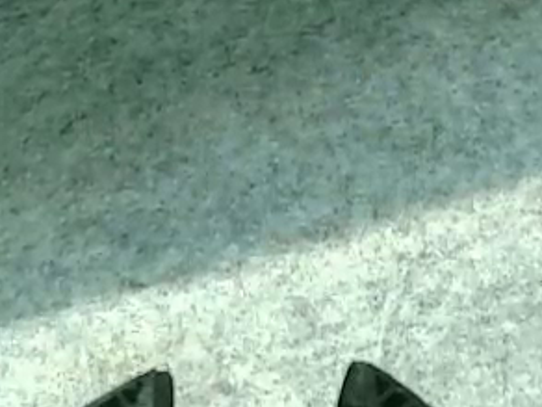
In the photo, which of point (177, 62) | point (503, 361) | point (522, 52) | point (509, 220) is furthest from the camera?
point (177, 62)

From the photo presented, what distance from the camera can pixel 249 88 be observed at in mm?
244

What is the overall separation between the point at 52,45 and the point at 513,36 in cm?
14.3

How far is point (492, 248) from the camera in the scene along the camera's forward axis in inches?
7.73

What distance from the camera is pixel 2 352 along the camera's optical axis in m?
0.205

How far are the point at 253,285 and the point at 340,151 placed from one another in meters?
0.045

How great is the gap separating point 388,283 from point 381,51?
3.06 inches

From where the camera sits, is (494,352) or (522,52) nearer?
(494,352)

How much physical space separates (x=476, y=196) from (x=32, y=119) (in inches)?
5.28

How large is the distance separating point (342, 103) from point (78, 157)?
0.077 meters

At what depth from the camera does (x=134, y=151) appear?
23.8cm

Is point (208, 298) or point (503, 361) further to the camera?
point (208, 298)

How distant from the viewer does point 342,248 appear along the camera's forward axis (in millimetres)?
204

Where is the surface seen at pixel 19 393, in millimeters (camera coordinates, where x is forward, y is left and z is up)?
(197, 60, -45)

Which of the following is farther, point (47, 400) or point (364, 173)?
point (364, 173)

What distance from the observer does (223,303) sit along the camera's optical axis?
0.659 ft

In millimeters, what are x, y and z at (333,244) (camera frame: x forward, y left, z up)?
(206, -15, -10)

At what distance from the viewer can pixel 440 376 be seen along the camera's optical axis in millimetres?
180

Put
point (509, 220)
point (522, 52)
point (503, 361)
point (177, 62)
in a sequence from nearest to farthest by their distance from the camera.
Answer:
point (503, 361) → point (509, 220) → point (522, 52) → point (177, 62)

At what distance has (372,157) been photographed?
0.722 feet

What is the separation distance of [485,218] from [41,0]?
174mm

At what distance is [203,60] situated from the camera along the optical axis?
255mm

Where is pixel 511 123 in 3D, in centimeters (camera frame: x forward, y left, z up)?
(21.7, -6.1, 2.0)
